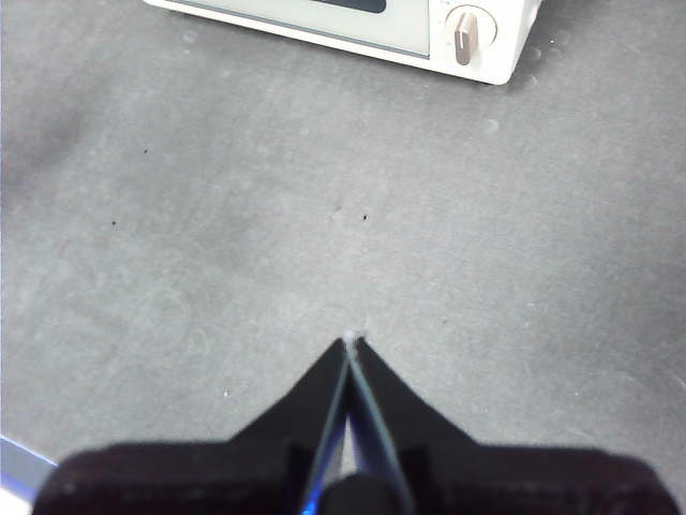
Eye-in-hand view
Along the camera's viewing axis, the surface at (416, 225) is 379 mm out.
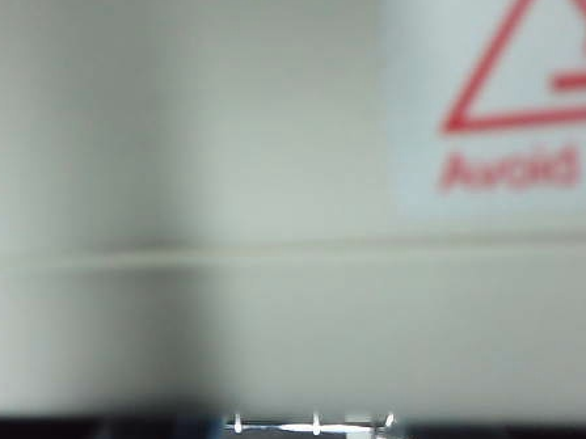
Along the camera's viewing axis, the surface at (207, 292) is 36 mm out.
